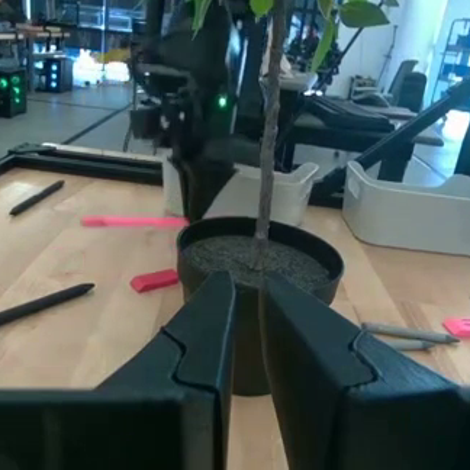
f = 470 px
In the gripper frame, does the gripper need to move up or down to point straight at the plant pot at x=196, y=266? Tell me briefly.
The gripper should go down.
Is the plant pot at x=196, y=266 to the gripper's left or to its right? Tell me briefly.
left
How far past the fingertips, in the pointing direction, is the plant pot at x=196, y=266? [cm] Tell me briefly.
About 19.1 cm.
